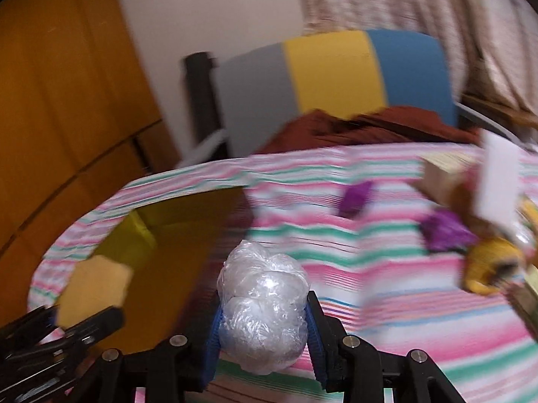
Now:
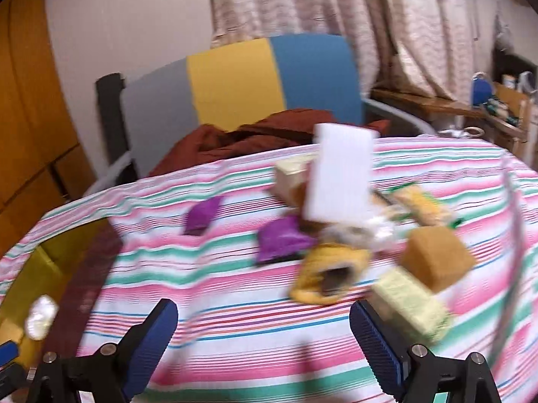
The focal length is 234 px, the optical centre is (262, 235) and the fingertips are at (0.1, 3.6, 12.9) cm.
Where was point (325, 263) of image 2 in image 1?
[499, 258]
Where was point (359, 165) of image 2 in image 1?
[512, 175]
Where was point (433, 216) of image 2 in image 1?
out of view
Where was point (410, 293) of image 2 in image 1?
out of view
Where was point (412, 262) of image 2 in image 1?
out of view
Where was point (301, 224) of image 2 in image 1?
[463, 220]
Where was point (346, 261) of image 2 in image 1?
[514, 258]
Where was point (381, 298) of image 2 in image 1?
[527, 293]
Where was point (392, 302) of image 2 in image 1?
[536, 297]
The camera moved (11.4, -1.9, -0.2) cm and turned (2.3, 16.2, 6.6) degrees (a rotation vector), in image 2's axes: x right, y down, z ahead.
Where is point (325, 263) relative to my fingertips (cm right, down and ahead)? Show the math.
Match in image 1: (499, 258)
Lens distortion: too large to triangulate
Depth by eye: about 16.8 cm
Right of the camera = (x - centre x) * depth / focal length = (325 - 262) * 16.8 / 234 = 4.5 cm
Down from the camera = (y - centre y) * depth / focal length = (263 - 235) * 16.8 / 234 = 2.0 cm
From the fingertips = (right, down, depth) - fingertips = (4.5, 2.0, 16.8) - (0.1, 3.6, 12.9) = (4.4, -1.6, 3.9) cm
If I closed now, would that point be between the fingertips? no
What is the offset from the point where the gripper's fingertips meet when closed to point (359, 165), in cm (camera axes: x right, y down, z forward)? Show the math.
Match in image 1: (512, 175)
Lens distortion: too large to triangulate
Depth by eye: about 19.3 cm
Right of the camera: about 8.8 cm
Down from the camera: about -6.3 cm
From the fingertips = (right, down, depth) - fingertips = (8.8, -6.3, 19.3) - (0.1, 3.6, 12.9) = (8.7, -9.9, 6.4) cm
If I closed now, would that point be between the fingertips? no
